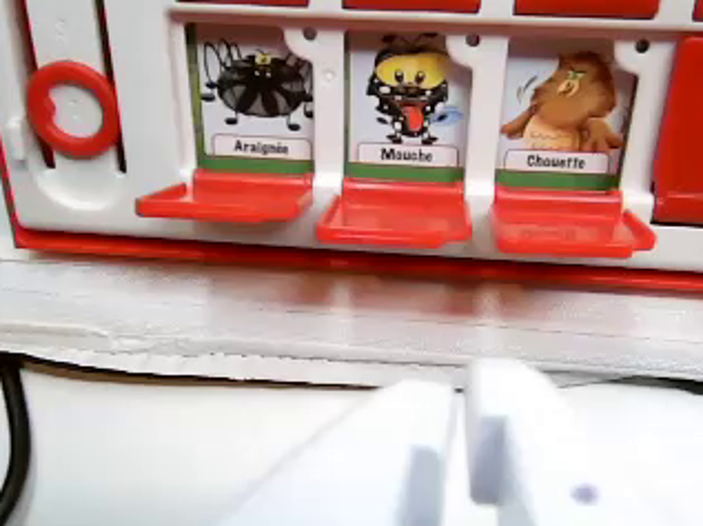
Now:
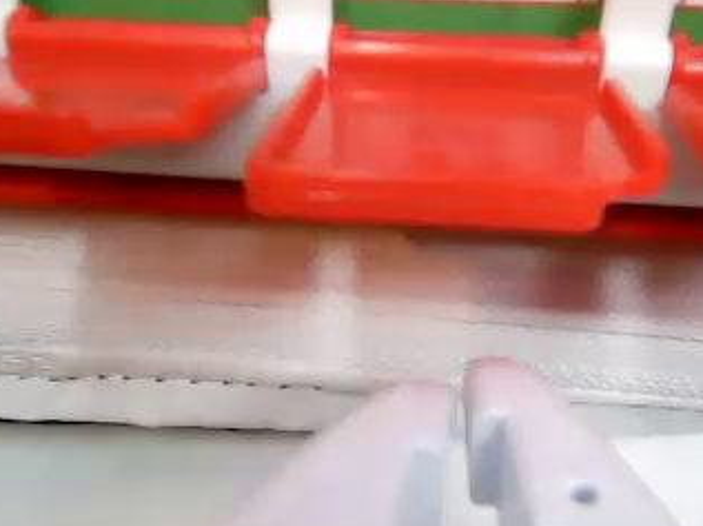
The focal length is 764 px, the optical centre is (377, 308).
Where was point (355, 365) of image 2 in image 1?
[352, 345]
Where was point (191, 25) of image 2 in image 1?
[277, 174]
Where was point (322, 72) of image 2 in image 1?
[339, 196]
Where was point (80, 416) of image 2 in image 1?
[202, 374]
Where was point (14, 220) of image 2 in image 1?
[174, 269]
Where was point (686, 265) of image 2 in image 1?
[519, 293]
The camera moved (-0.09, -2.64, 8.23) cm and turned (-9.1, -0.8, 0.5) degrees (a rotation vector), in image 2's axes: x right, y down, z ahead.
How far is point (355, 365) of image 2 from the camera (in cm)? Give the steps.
Match in image 1: (352, 345)
Lens distortion: small
With the camera's turn undone = (352, 345) rotated by (9.1, 0.8, -0.5) degrees = (362, 223)
Disparity in y = 223 − 365 = -142 px
Pixels from centre = 223 − 308 = -85 px
Depth = (focal length × move down − pixels from centre × move ahead) / disparity = (764 × (-2.64) − (-85) × 8.23) / (-142) = (-2016.96 − (-699.55)) / (-142) = -1317.41 / (-142) = 9.3 cm
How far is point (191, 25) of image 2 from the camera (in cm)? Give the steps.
Match in image 1: (277, 174)
Lens distortion: small
With the camera's turn undone = (277, 174) rotated by (9.1, 0.8, -0.5) degrees = (282, 45)
Disparity in x = 282 − 191 = 91 px
Pixels from centre = 282 − 377 = -95 px
Depth = (focal length × move right − pixels from centre × move ahead) / disparity = (764 × (-0.09) − (-95) × 8.23) / 91 = (-68.76 − (-781.85)) / 91 = 713.09 / 91 = 7.8 cm
